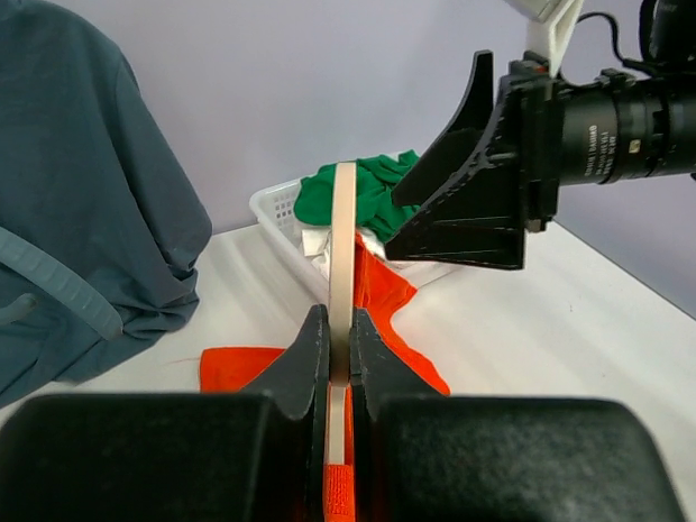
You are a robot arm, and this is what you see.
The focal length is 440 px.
The depth of the spot at (263, 307) exceeds that of the spot at (214, 442) by sixty-one centimetres.
From the viewpoint of this photo, the spot at (45, 89) is forty centimetres away.
Measured from the camera, the spot at (427, 280) is sixty-eight centimetres away.
distance from the spot at (503, 16) to the spot at (45, 89) is roughly seventy-five centimetres
Between the spot at (690, 249) and the spot at (214, 442), the distance is ninety-four centimetres.
From the viewpoint of this photo, the spot at (503, 16) is seventy-nine centimetres away.
The direct distance between the spot at (427, 280) and the spot at (464, 411) works out to sixty-six centimetres.
